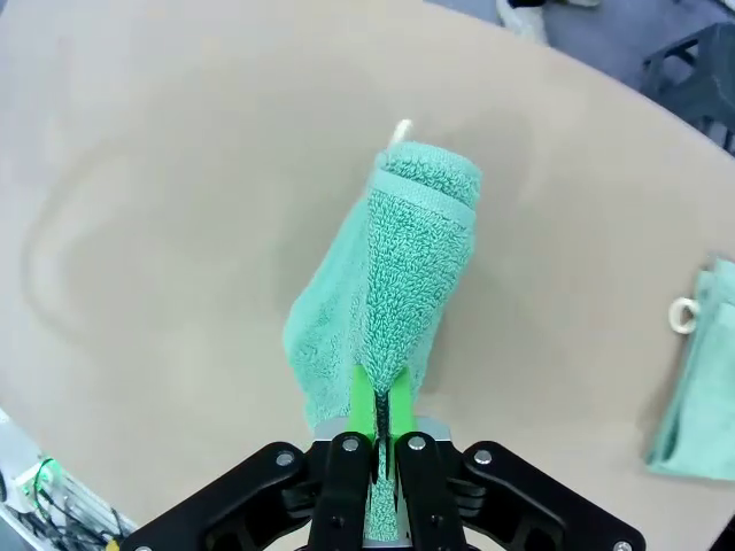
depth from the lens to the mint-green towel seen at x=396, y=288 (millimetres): 133
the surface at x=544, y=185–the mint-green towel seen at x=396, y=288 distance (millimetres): 205
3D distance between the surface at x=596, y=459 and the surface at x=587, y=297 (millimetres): 142
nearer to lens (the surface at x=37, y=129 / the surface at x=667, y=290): surface at x=667, y=290
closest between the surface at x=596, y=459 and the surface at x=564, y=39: surface at x=596, y=459
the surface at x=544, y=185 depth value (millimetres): 282
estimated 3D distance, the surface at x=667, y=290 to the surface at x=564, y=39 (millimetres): 1119
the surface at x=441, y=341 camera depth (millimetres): 306
